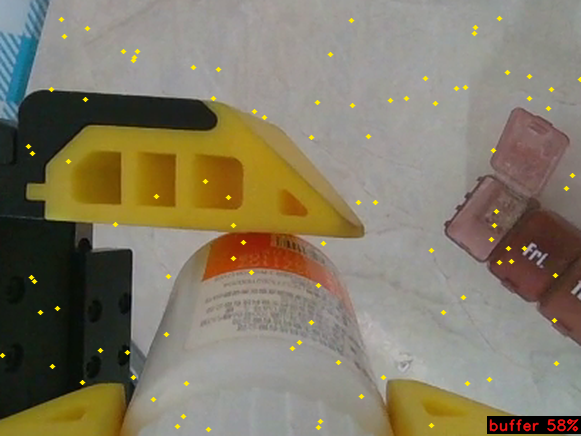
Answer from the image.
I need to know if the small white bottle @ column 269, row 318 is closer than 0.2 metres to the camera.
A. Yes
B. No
A. Yes
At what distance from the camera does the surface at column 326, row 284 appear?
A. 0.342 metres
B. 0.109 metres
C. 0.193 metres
B. 0.109 metres
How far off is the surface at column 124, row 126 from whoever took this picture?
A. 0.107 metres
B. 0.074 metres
A. 0.107 metres
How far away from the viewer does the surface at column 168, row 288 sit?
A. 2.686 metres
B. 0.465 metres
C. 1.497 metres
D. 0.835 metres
B. 0.465 metres
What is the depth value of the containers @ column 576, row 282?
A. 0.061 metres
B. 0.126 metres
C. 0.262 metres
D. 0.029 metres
C. 0.262 metres
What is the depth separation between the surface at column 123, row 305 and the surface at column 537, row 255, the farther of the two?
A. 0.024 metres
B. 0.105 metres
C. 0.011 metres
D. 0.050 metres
B. 0.105 metres
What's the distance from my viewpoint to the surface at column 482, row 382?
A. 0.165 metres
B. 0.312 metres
B. 0.312 metres
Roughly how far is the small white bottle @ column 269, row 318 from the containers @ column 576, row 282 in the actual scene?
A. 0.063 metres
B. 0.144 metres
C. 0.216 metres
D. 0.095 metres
C. 0.216 metres
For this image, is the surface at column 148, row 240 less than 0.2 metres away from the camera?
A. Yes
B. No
B. No
